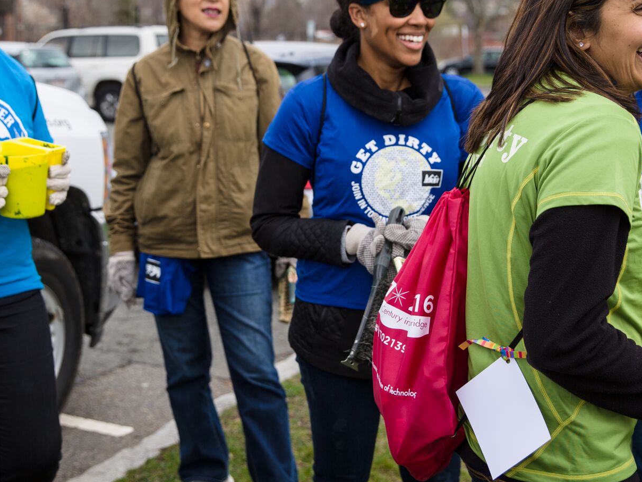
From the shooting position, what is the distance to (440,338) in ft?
5.62

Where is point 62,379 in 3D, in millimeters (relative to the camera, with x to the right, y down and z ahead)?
(-1209, 645, 4267)

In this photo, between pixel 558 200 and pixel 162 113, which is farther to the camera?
pixel 162 113

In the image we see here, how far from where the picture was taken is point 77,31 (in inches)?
905

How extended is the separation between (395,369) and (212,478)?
2.06 m

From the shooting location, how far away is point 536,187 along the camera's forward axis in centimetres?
151

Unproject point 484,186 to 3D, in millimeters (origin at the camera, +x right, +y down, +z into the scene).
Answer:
(295, -99, 1639)

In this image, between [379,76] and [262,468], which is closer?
[379,76]

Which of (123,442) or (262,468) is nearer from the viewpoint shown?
(262,468)

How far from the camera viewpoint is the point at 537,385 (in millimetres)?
1594

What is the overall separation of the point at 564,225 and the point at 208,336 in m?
2.36

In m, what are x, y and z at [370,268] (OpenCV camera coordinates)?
(0.13, 0.07, 2.32)

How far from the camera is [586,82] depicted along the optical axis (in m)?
1.58

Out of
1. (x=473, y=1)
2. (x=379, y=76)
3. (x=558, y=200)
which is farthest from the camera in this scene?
(x=473, y=1)

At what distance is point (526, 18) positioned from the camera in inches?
66.2

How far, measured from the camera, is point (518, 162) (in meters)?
1.54

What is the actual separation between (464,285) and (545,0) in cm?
55

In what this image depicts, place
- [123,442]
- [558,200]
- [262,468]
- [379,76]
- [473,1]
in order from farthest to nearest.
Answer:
[473,1] → [123,442] → [262,468] → [379,76] → [558,200]

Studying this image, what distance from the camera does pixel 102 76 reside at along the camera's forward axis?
22070mm

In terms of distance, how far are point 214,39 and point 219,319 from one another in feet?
3.59

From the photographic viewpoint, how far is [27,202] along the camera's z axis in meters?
2.57

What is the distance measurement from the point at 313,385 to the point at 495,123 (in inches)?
45.1

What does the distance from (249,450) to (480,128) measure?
2.04 meters
